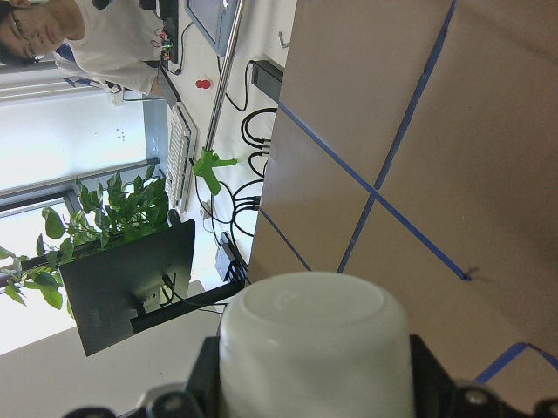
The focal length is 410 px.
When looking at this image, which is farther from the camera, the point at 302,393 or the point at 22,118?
the point at 22,118

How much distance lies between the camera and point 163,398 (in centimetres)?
10.7

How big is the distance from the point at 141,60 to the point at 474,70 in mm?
1363

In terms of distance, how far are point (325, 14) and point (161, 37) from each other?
0.794m

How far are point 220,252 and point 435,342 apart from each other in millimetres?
821

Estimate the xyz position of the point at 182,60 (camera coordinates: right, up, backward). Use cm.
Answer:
(-27.6, 41.8, -113.8)

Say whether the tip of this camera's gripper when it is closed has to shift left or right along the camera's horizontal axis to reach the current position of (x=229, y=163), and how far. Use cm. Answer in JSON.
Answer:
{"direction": "left", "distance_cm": 14.0}

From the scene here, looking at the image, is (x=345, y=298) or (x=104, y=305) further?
(x=104, y=305)

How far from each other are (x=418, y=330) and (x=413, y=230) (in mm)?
146

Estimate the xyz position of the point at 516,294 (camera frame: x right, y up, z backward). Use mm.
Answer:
(242, -88, -416)

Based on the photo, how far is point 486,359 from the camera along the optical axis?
0.470 meters

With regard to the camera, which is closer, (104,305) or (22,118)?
(104,305)

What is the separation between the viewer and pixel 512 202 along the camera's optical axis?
15.45 inches

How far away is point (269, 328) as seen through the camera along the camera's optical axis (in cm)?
10.7

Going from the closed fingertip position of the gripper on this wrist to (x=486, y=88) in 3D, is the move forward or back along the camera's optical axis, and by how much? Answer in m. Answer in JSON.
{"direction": "forward", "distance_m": 0.223}

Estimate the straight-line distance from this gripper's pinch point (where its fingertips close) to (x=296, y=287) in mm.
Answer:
43

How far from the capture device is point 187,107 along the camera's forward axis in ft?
3.951

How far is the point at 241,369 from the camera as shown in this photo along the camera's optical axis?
4.29 inches

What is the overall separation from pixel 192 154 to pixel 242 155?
13.10 inches

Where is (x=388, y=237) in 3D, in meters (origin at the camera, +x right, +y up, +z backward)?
(0.145, -0.038, -0.549)

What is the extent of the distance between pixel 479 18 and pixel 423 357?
0.353 metres

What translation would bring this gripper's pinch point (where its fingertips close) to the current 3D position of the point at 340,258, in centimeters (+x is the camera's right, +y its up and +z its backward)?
(8.4, -2.1, -49.1)

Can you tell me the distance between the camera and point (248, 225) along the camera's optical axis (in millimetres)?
1002

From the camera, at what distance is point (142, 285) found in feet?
3.495

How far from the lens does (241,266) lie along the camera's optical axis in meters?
1.157

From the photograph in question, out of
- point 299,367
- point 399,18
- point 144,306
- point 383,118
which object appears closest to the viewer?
point 299,367

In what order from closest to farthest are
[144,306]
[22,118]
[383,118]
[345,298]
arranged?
[345,298]
[383,118]
[144,306]
[22,118]
